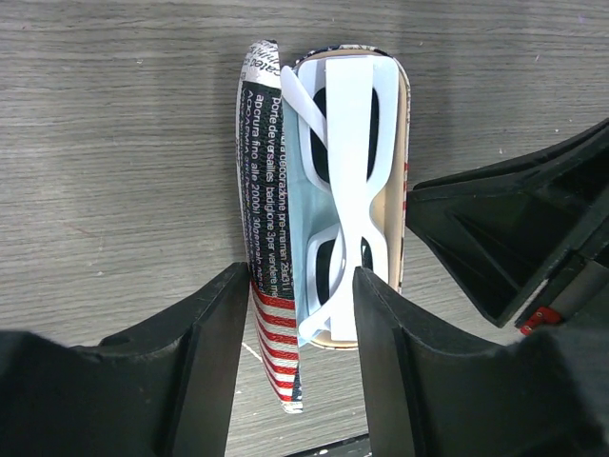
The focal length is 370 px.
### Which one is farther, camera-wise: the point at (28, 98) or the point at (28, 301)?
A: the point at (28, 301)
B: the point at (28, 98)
A: the point at (28, 301)

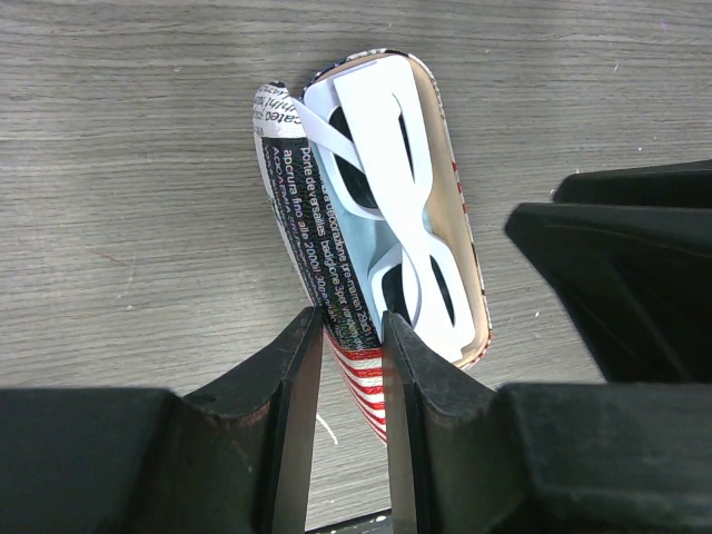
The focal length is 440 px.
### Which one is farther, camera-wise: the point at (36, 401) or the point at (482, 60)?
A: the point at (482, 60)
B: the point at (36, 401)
A: the point at (482, 60)

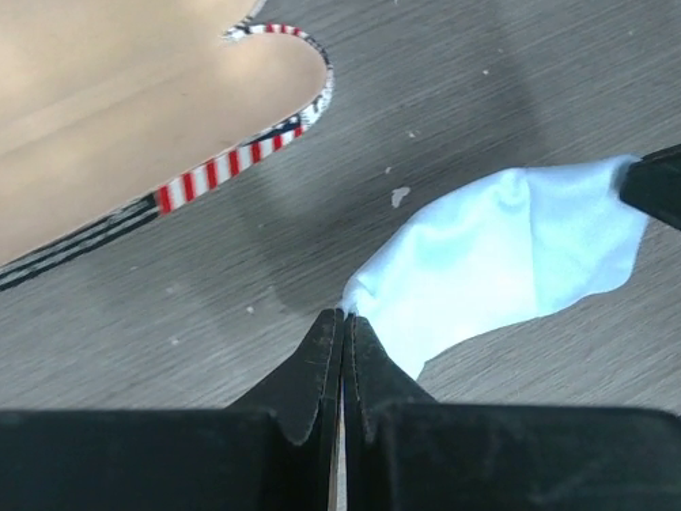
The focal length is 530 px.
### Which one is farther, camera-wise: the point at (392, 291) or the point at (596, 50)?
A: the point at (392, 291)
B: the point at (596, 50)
B: the point at (596, 50)

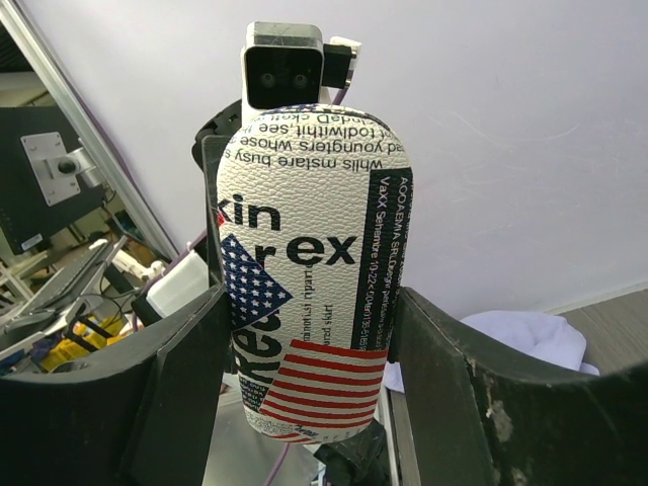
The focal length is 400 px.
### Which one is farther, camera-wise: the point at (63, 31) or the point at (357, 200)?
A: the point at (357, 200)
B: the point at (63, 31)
B: the point at (63, 31)

